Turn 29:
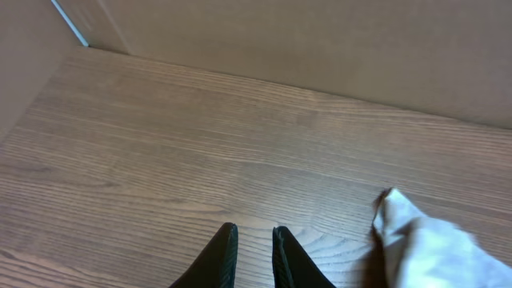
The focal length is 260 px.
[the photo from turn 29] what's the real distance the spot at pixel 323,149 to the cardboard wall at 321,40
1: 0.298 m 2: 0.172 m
2
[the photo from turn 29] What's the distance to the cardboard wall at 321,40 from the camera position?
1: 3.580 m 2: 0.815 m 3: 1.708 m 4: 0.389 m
4
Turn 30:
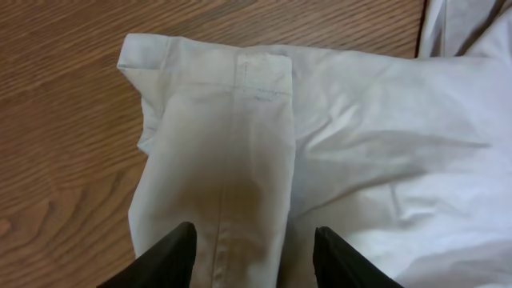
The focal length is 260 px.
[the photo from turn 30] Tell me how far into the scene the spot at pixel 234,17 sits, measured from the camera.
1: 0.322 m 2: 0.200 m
2
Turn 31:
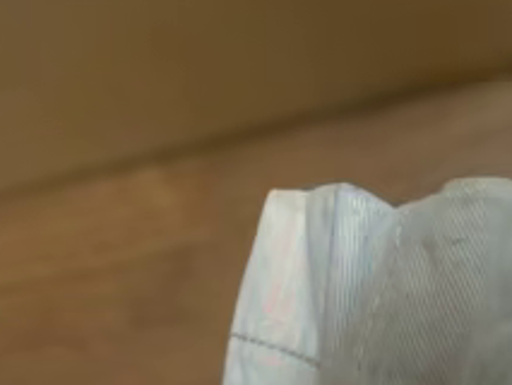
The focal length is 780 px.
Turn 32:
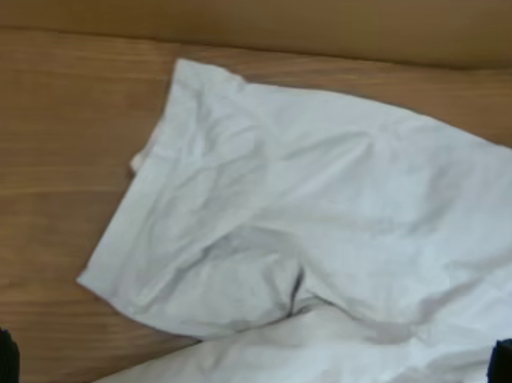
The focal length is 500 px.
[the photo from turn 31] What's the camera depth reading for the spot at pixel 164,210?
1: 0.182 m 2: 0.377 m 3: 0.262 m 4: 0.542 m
2
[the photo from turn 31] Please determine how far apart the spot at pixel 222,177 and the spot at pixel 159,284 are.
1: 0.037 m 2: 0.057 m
2
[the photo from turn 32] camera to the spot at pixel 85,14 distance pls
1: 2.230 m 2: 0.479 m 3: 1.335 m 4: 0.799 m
2
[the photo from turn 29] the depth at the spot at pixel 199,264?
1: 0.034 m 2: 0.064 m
2
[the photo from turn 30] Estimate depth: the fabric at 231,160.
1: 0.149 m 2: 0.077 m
1
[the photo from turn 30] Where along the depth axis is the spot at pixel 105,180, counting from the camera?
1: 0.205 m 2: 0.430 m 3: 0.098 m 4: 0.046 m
1
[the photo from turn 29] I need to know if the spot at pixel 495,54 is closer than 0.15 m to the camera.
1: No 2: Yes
1
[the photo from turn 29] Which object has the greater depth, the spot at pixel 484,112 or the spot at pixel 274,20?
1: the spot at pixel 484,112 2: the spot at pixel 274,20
1
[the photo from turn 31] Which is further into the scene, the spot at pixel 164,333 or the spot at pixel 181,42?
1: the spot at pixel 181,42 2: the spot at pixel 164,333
2
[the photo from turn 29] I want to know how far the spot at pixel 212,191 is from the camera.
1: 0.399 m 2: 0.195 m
1
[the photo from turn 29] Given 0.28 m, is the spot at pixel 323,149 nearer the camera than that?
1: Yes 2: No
2
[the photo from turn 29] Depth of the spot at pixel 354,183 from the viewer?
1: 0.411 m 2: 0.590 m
1
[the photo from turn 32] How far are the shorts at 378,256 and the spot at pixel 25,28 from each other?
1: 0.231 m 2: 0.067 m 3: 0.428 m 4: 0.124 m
3
